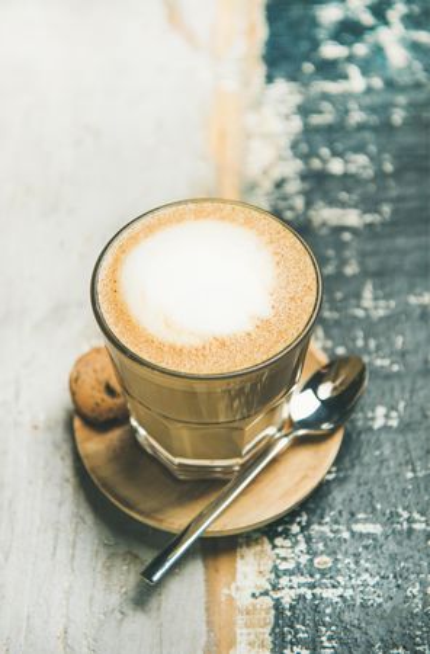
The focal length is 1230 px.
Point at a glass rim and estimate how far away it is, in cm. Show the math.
Position in the image: (180, 372)
Edges: (93, 303), (320, 294)
Apparent size = sqrt((320 - 93)**2 + (303 - 294)**2) = 227 px
Physical size ~ 8.7 cm
Depth = focal length * physical size / apparent size = 1230 * 8.7 / 227 = 47.1 cm
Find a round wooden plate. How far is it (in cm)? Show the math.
Position in the image: (191, 497)
Edges: (92, 477), (327, 471)
Apparent size = sqrt((327 - 92)**2 + (477 - 471)**2) = 235 px
Physical size ~ 9.6 cm
Depth = focal length * physical size / apparent size = 1230 * 9.6 / 235 = 50.2 cm
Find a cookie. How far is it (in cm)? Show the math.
Position in the image: (96, 388)
Edges: (87, 352), (106, 422)
Apparent size = sqrt((106 - 87)**2 + (422 - 352)**2) = 73 px
Physical size ~ 3.1 cm
Depth = focal length * physical size / apparent size = 1230 * 3.1 / 73 = 52.2 cm
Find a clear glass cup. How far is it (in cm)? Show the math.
Position in the image: (205, 403)
Edges: (127, 400), (292, 391)
Apparent size = sqrt((292 - 127)**2 + (400 - 391)**2) = 165 px
Physical size ~ 6.5 cm
Depth = focal length * physical size / apparent size = 1230 * 6.5 / 165 = 48.5 cm
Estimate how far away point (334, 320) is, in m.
0.574
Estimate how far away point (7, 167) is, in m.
0.661
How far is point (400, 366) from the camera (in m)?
0.556
